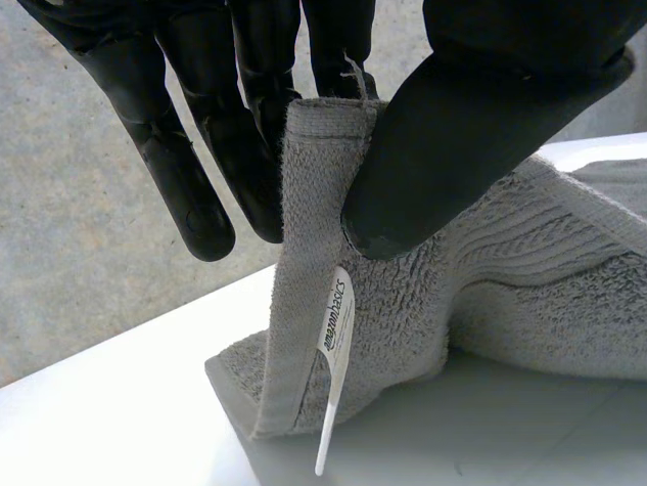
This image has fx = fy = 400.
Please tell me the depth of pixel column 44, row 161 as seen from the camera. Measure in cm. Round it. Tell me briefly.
It's about 54cm away.
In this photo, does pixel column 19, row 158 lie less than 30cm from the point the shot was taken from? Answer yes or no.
No.
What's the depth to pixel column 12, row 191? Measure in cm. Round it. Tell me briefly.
Pixel column 12, row 191 sits about 53cm away.
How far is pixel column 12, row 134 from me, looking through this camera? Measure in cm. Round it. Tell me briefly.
Around 53cm.
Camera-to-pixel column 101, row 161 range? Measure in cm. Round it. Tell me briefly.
It's about 57cm away.
